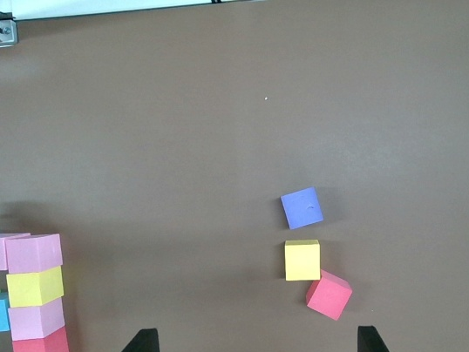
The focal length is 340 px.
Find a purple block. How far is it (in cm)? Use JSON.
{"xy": [31, 322], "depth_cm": 60.9}
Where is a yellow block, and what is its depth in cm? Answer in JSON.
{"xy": [302, 252], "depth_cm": 58.1}
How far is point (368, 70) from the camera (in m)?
0.608
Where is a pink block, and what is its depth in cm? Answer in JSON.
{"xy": [328, 295], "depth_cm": 58.9}
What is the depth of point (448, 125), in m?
0.607
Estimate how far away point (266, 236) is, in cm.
64.0
